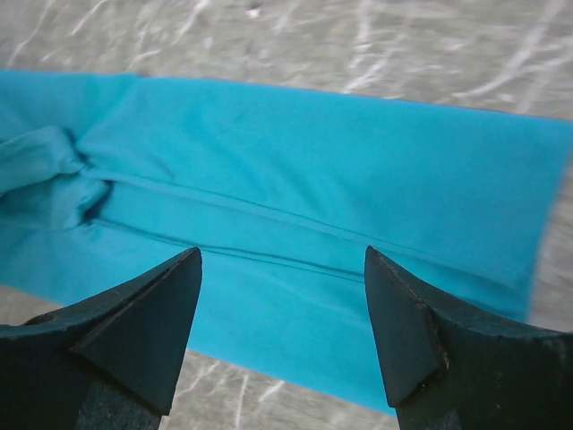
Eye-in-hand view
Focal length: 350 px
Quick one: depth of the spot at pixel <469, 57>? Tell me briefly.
Around 0.240 meters.
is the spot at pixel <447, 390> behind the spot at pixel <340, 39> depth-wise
No
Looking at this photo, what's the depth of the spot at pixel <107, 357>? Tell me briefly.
It's 0.075 meters away.
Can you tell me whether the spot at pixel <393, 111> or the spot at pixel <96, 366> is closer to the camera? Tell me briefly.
The spot at pixel <96, 366> is closer.
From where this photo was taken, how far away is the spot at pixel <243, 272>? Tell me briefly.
Somewhere near 0.294 meters.
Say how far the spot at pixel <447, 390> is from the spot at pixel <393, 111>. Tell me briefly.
My estimate is 0.220 meters.
